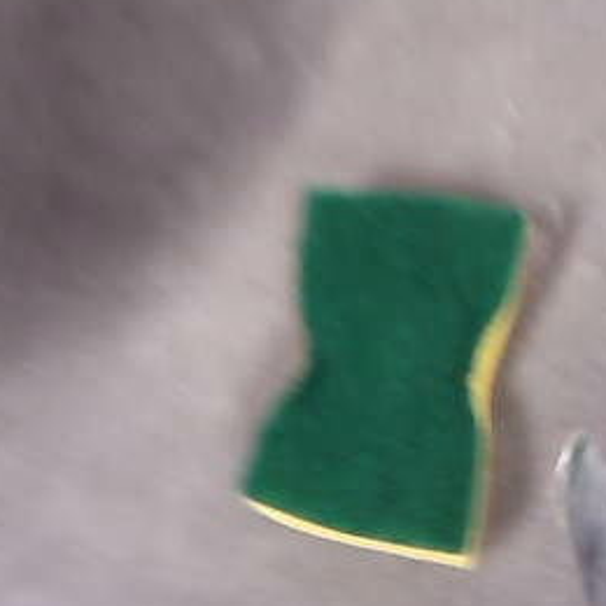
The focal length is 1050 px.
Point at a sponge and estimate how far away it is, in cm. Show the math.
Location: (374, 453)
Edge pixels: (355, 543), (425, 193)
Size in pixels = √((425 - 355)² + (543 - 193)²) = 357 px
Actual size ≈ 10.2 cm
Distance = focal length × actual size / size in pixels = 1050 × 10.2 / 357 = 30.0 cm
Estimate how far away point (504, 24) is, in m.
0.354
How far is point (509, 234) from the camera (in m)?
0.302
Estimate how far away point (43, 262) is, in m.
0.379
